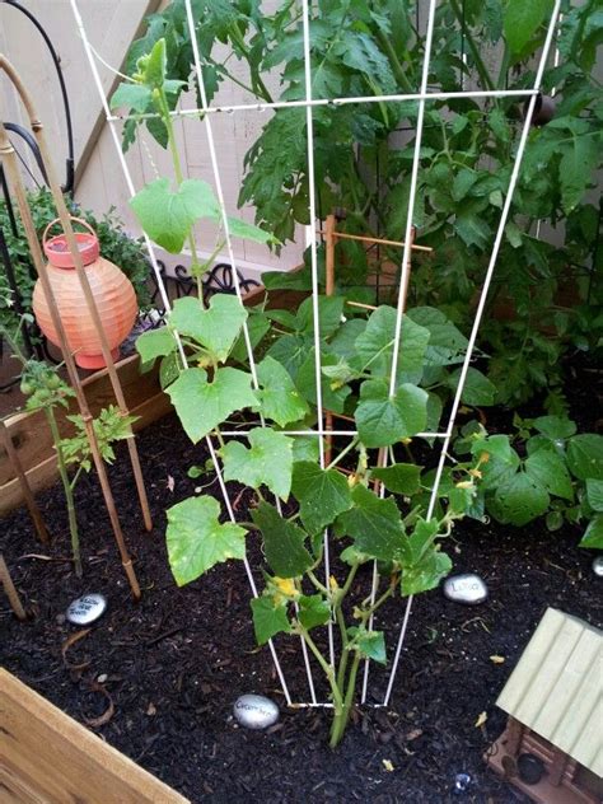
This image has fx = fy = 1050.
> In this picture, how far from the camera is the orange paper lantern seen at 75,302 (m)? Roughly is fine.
Depth: 1.94 metres.
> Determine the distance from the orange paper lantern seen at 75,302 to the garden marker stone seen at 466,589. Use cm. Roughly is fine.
Approximately 87 centimetres.
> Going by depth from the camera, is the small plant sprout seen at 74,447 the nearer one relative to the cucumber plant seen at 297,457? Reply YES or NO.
NO
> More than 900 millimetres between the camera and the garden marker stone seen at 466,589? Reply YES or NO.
YES
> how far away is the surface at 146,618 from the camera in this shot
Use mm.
Roughly 1725 millimetres from the viewpoint.
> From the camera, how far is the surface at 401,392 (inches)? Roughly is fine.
About 50 inches from the camera.
